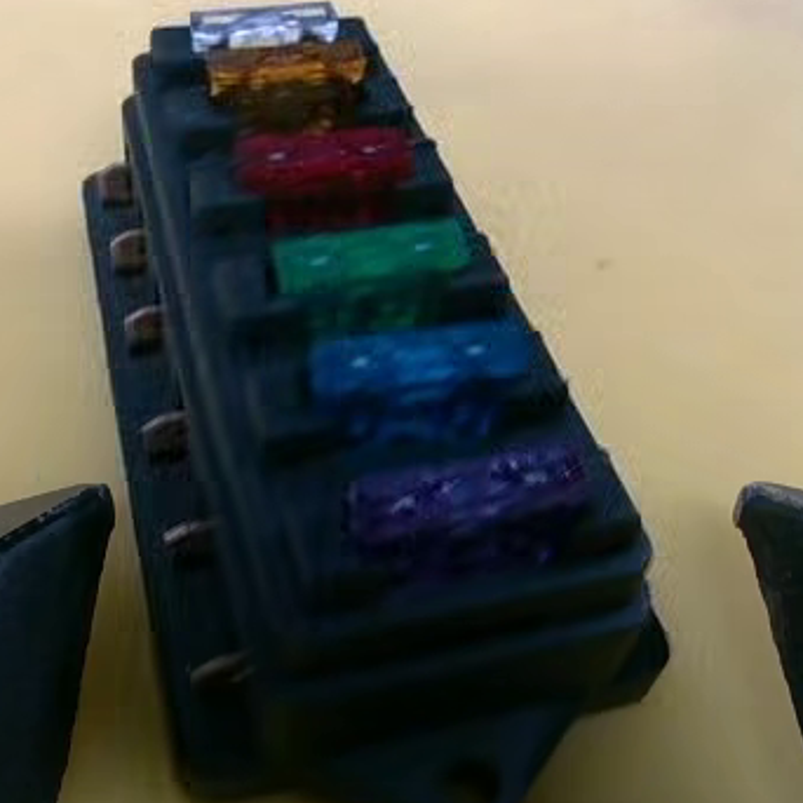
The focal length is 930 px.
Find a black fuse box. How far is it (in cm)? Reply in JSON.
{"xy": [292, 583], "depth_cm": 7.9}
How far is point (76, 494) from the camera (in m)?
0.10
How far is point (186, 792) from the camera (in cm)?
9.3
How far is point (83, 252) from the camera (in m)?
0.15
